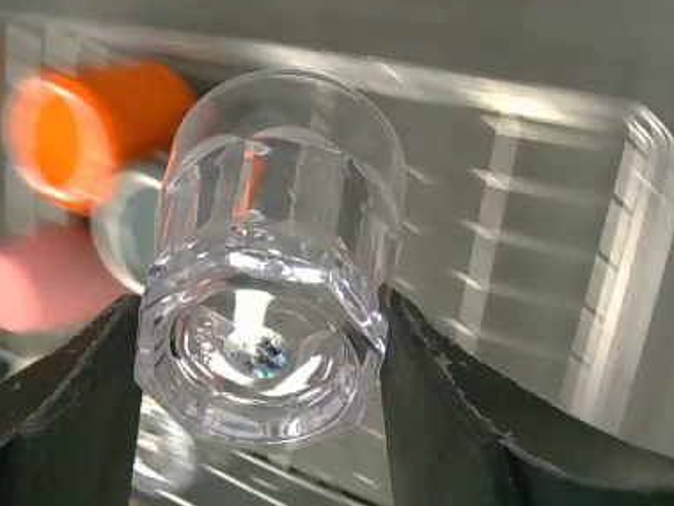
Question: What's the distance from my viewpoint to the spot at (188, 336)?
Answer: 128 mm

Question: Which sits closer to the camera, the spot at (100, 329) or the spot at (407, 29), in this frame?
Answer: the spot at (100, 329)

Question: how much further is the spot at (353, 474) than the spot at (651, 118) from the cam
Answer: 132 mm

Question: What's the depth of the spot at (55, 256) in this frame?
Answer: 440 mm

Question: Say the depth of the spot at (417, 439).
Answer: 100 mm

